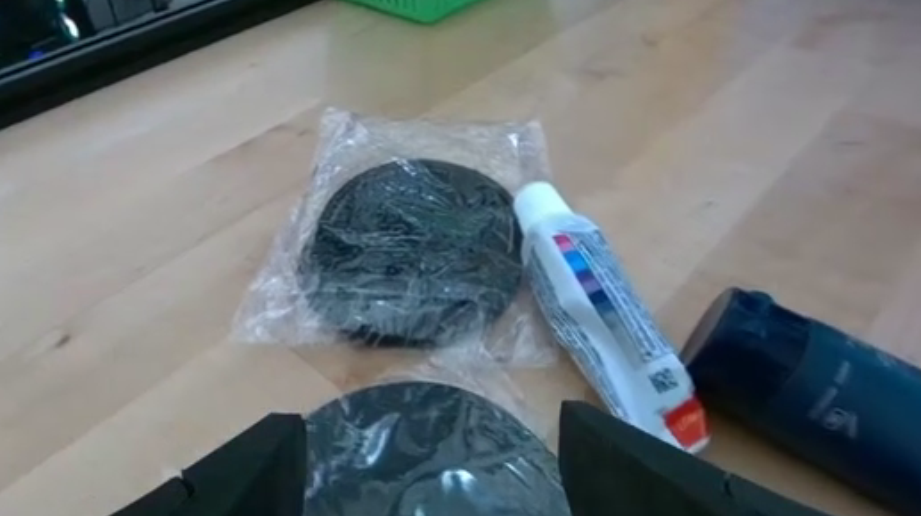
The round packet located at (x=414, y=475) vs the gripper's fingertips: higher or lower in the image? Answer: lower
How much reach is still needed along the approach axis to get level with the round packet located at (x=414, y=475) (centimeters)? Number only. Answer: 1.4
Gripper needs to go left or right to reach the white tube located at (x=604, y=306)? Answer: right
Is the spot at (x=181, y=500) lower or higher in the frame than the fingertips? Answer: lower
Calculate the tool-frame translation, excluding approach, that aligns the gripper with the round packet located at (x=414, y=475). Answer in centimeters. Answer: left: 0.1 / down: 2.2
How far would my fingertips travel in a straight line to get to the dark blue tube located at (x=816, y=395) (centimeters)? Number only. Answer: 8.8
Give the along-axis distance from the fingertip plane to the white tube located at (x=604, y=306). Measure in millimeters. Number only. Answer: 43
